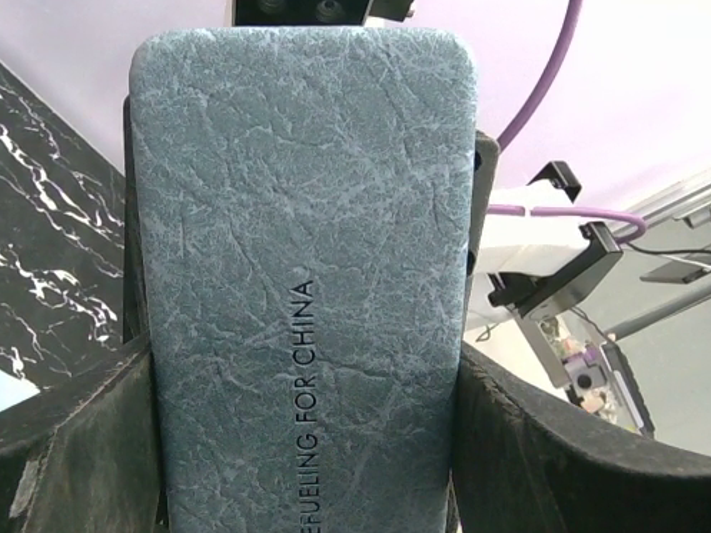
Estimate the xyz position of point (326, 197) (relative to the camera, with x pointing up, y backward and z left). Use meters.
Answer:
(0.013, -0.108, 0.006)

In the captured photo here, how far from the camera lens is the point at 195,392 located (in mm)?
115

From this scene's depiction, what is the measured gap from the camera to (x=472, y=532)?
11.6 centimetres

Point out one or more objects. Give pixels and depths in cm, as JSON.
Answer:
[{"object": "case", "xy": [302, 282], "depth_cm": 11.3}]

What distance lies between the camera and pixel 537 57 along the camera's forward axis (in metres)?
0.72

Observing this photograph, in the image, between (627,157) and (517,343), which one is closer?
(627,157)

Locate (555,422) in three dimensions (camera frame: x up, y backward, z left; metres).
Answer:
(-0.024, -0.087, -0.030)

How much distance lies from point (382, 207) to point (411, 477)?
2.39 inches

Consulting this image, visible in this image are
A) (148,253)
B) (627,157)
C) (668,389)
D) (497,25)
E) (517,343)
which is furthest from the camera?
(668,389)

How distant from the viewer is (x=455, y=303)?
0.12 m

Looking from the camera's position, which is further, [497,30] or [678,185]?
[678,185]

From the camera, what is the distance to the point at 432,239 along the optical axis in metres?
0.11

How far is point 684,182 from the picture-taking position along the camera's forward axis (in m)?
0.85

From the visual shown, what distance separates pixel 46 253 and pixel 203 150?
1.625 feet

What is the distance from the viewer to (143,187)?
0.10 meters

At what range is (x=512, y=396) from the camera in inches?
3.92

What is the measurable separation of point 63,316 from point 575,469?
0.52 meters

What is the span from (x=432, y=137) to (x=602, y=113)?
765 millimetres
